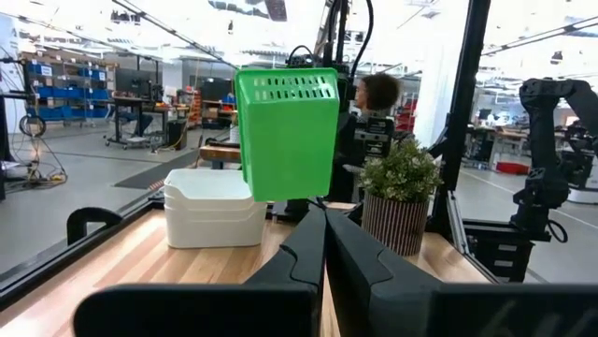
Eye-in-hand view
- the surface at (212, 65) depth: 4.98 m
- the surface at (548, 138) camera depth: 0.73 m
- distance from the surface at (548, 138) to the surface at (78, 30): 6.12 m
- 3D dist the surface at (545, 85) to the surface at (402, 60): 4.17 m
